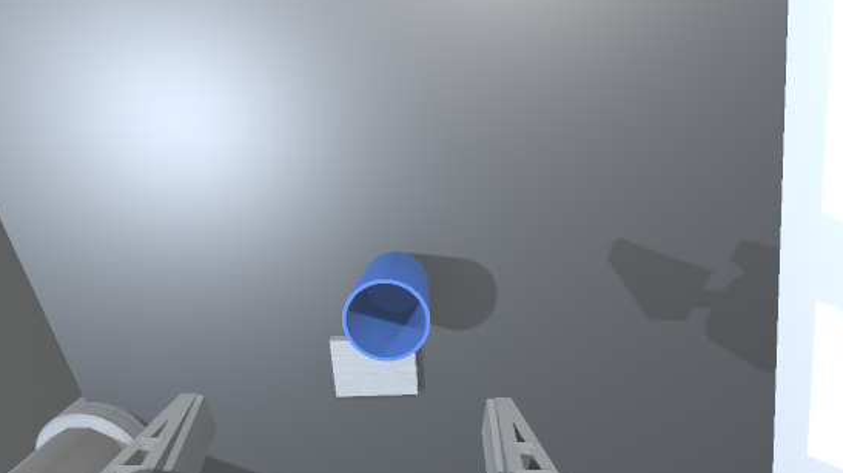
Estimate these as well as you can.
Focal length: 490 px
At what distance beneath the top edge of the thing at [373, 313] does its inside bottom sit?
6.9 centimetres
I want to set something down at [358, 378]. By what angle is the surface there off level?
0 degrees
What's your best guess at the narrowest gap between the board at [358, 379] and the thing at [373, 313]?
1.6 centimetres
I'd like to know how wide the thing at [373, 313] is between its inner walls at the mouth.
4.7 centimetres
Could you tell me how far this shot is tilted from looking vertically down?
13 degrees
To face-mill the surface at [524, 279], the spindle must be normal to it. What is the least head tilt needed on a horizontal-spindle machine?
90 degrees
